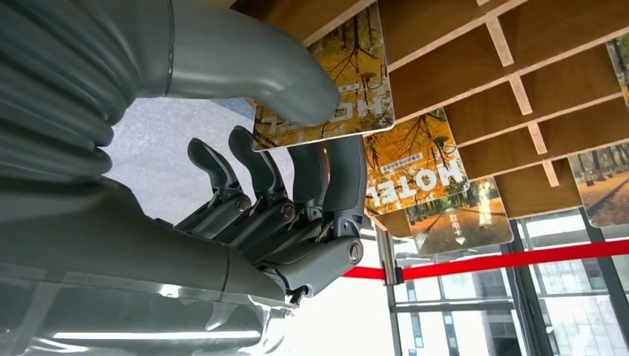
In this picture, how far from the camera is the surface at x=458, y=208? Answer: approx. 189 mm
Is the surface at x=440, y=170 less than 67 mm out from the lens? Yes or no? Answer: no
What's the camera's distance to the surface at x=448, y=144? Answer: approx. 158 mm
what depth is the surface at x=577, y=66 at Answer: approx. 125 mm
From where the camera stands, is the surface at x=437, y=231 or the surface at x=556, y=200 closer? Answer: the surface at x=556, y=200
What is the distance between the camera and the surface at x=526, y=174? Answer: approx. 175 mm
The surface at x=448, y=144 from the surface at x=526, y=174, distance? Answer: approx. 56 mm
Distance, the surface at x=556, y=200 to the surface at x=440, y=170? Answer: approx. 66 mm
